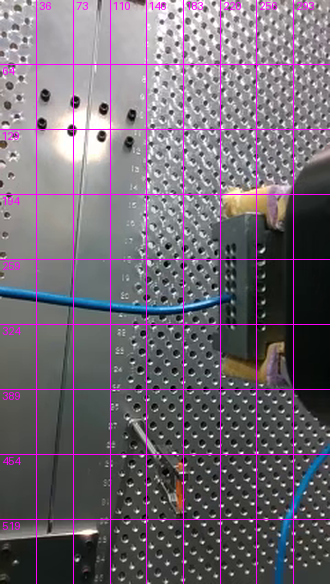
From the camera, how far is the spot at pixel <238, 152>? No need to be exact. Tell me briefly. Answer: That's 20 in.
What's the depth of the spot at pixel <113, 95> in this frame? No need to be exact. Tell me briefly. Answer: About 18 in.
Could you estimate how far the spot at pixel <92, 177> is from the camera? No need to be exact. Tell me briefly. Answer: Estimated at 17 in.
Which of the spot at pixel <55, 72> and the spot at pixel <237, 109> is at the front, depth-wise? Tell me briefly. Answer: The nearer one is the spot at pixel <55, 72>.
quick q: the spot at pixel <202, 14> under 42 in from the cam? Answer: yes
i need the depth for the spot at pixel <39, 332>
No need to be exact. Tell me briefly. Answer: Its depth is about 17 in.
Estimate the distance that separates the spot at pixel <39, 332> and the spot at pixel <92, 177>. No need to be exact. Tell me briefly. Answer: That's roughly 7 in.
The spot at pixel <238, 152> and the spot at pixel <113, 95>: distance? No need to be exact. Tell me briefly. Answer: Somewhere around 6 in.
